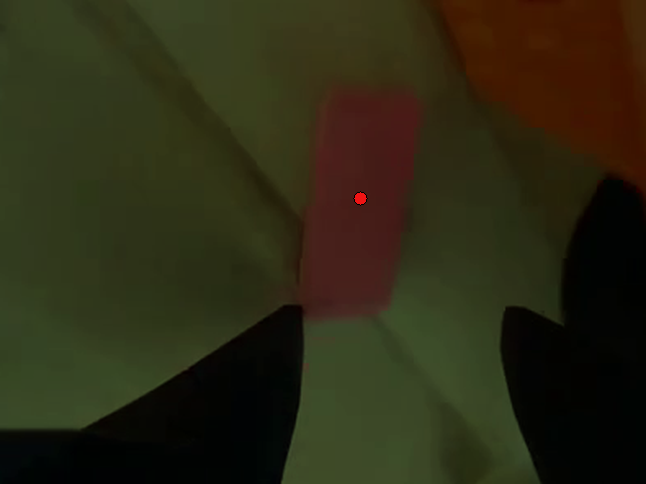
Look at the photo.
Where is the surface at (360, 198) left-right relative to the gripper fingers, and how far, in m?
left: 0.011m

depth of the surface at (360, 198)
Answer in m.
approx. 0.115m

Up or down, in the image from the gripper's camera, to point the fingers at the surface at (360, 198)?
up

